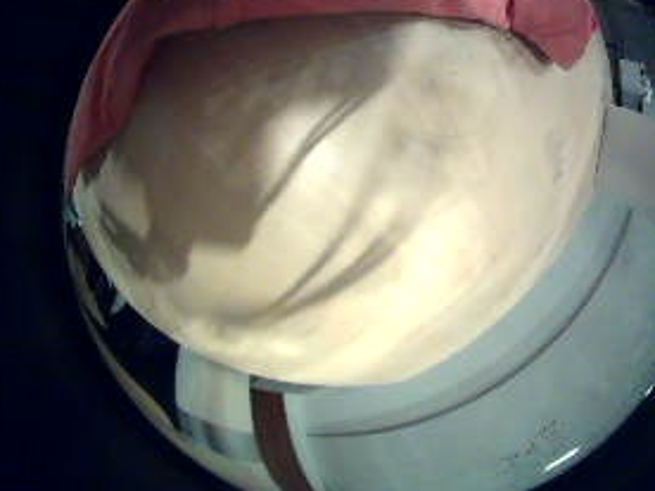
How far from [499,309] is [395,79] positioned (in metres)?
0.318

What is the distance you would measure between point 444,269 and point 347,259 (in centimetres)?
6.3

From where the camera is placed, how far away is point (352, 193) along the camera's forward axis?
2.41 inches

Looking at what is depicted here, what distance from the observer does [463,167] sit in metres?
0.055

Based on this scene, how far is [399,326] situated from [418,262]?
7.2 centimetres

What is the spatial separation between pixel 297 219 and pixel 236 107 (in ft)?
0.140

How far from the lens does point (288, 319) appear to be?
4.27 inches

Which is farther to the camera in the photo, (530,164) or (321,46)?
(530,164)

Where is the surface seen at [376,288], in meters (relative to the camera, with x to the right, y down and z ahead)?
(0.025, 0.024, 0.096)

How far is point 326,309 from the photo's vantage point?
4.12 inches

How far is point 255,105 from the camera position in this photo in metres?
0.042

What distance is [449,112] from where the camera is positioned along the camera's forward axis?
4.1cm

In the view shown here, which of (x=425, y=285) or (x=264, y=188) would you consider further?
(x=425, y=285)

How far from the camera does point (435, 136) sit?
0.047 meters

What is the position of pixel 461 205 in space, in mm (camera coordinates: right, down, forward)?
(62, -16, 67)

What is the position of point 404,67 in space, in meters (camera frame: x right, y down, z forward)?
(0.020, -0.054, 0.033)

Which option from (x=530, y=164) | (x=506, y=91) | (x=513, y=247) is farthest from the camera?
(x=513, y=247)

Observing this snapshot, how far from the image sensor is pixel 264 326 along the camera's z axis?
0.114m

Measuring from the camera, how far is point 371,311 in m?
0.112

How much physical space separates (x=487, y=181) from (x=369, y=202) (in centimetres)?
6.2

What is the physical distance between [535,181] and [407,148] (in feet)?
0.351

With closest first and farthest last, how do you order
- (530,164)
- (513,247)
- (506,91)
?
(506,91) < (530,164) < (513,247)

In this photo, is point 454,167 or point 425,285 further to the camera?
point 425,285
